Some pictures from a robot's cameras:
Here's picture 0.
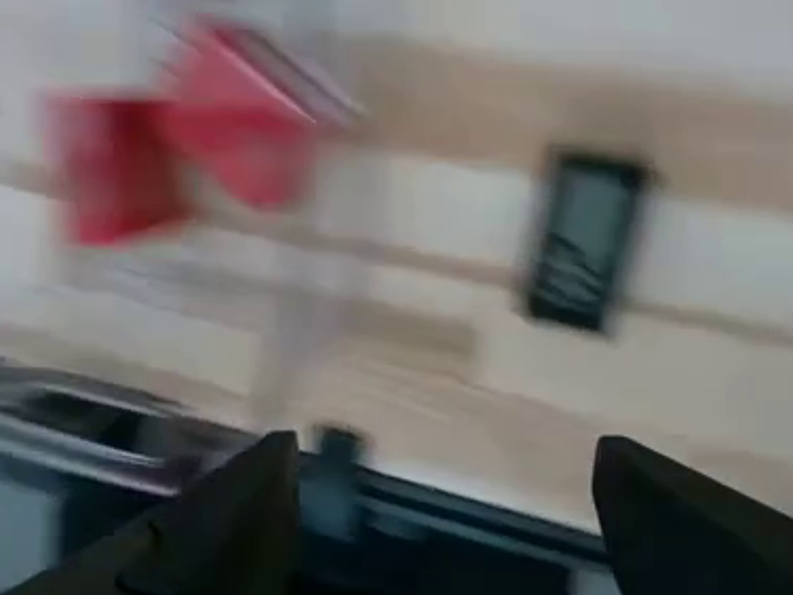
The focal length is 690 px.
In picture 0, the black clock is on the right.
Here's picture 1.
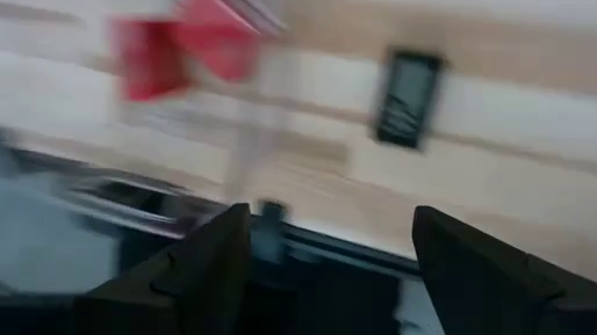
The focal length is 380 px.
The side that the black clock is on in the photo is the right.
